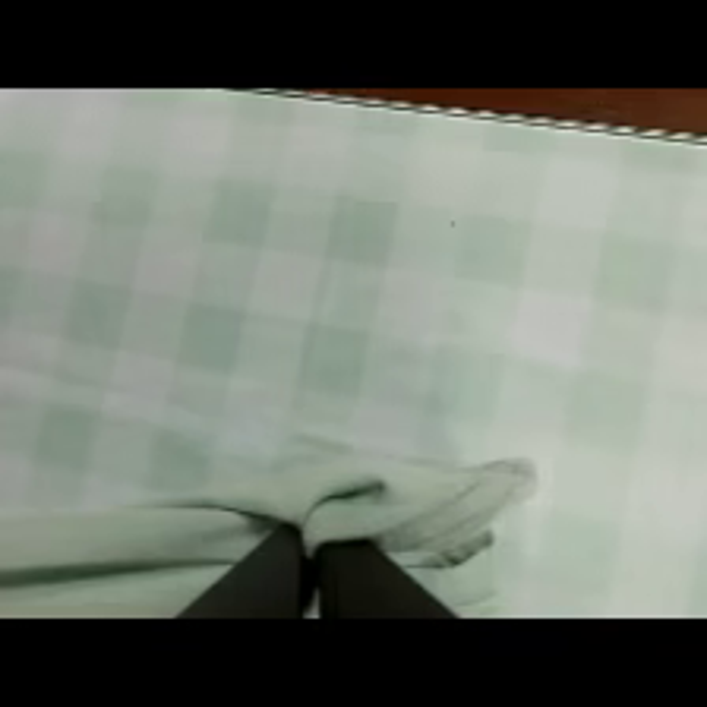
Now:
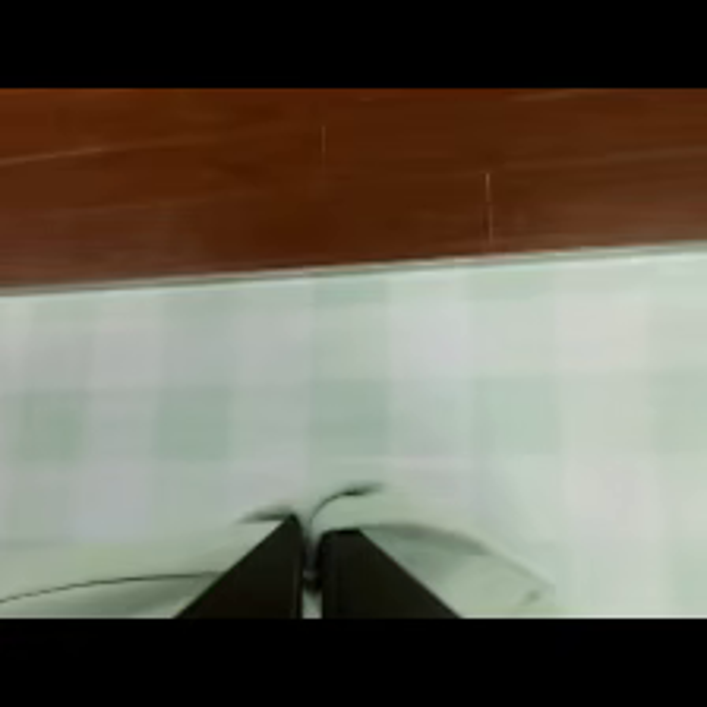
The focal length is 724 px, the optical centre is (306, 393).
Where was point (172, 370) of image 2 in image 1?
[321, 180]
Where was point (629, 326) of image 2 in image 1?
out of view
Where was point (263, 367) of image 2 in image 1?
[400, 189]
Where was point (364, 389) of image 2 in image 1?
[483, 221]
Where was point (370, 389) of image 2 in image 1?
[488, 222]
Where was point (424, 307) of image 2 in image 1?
[546, 159]
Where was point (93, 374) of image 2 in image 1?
[254, 172]
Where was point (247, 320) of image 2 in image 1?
[392, 146]
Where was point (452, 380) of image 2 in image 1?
[558, 224]
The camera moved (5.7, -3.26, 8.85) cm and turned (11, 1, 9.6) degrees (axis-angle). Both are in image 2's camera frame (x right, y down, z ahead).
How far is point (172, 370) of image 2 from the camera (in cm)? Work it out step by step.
Same point in image 1: (321, 180)
Lens distortion: small
With the camera's turn undone = (321, 180) rotated by (-11, -1, -9.6) degrees = (285, 326)
Shift in x = 285 - 172 = 113 px
Pixels from centre = 285 - 306 = -21 px
Depth = (focal length × move right - pixels from centre × move ahead) / shift = (724 × 5.7 - (-21) × 8.85) / 113 = (4126.8 - (-185.85)) / 113 = 4312.65 / 113 = 38.2 cm
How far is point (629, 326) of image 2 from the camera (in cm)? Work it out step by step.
Same point in image 1: out of view, so can't triangulate
Depth ≈ 35.0 cm
